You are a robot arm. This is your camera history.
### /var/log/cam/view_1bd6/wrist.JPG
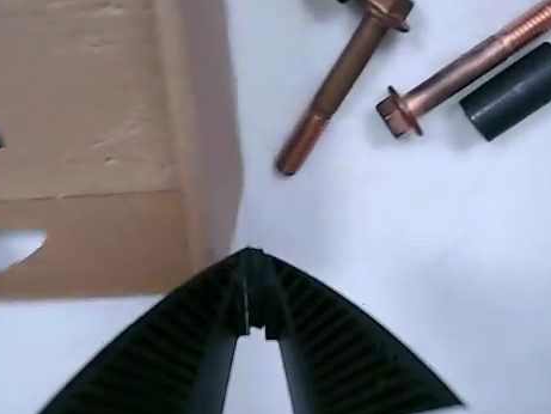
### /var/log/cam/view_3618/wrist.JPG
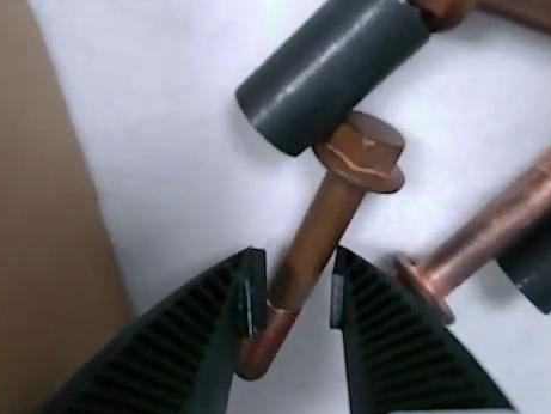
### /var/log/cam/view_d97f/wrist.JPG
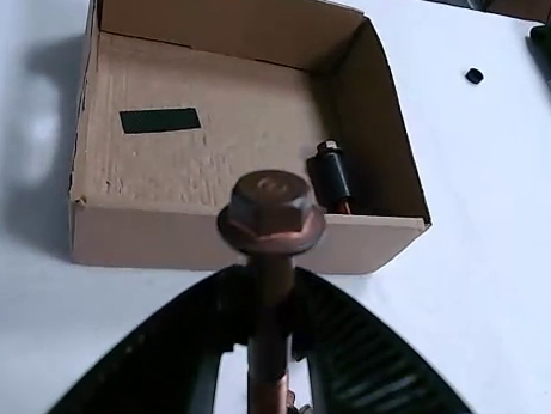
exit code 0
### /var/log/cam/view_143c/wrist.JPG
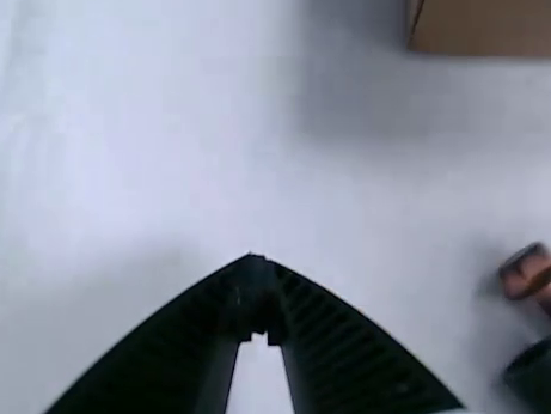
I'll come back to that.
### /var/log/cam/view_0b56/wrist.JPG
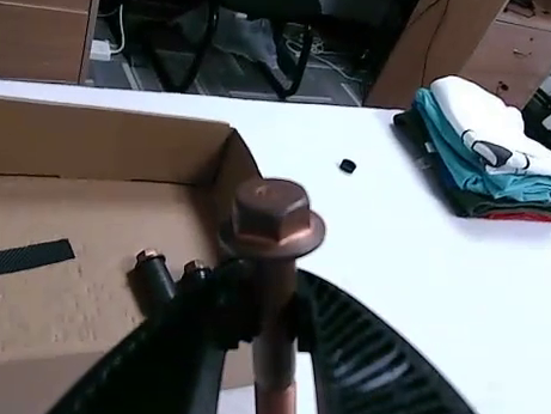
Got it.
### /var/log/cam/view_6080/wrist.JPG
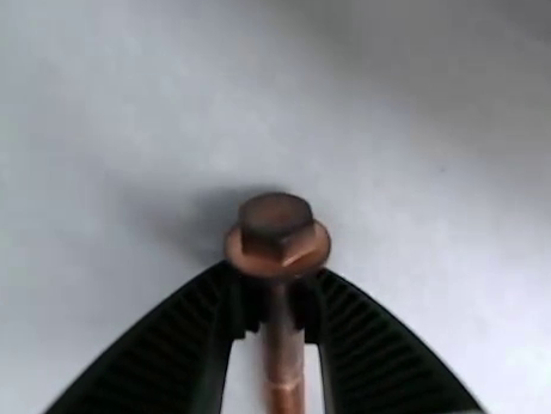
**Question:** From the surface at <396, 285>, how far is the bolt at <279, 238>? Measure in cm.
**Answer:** roughly 3.4 centimetres

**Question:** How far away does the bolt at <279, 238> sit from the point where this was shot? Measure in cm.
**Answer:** roughly 10.7 centimetres

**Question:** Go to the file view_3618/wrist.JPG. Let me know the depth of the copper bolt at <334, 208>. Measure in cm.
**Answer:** roughly 12.1 centimetres

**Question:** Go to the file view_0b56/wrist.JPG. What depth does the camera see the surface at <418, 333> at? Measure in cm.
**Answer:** roughly 43.6 centimetres

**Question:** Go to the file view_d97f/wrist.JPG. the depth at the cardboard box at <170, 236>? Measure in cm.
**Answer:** roughly 28.1 centimetres

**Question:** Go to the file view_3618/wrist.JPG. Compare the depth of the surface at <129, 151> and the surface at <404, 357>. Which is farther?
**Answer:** the surface at <129, 151>

